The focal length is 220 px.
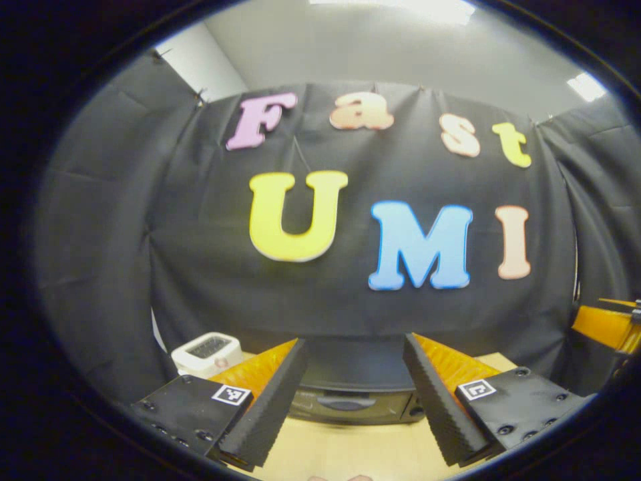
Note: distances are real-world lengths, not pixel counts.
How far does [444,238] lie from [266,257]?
63.8cm

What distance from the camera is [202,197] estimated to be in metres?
0.801

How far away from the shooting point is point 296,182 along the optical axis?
2.515 feet

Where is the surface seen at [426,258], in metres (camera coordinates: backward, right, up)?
(-0.674, 0.368, -0.069)

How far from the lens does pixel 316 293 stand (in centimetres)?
70.6

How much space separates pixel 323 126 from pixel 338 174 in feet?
0.859

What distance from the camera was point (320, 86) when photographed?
30.96 inches

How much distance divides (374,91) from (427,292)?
1.013 m

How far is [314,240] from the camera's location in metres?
0.712

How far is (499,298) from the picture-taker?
0.594 meters

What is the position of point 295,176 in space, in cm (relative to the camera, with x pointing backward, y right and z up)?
(-76.8, -9.9, 27.4)

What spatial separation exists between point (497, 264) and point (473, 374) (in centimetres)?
82.5

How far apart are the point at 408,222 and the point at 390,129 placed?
431 millimetres

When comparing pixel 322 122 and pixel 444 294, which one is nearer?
pixel 444 294

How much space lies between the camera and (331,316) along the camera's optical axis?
2.262 ft

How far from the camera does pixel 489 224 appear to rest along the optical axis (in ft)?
2.088

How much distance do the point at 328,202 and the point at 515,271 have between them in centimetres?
83.0

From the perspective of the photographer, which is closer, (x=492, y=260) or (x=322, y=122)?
(x=492, y=260)

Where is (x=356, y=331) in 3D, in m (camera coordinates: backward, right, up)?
(-0.671, 0.118, -0.356)

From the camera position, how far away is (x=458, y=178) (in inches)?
26.19
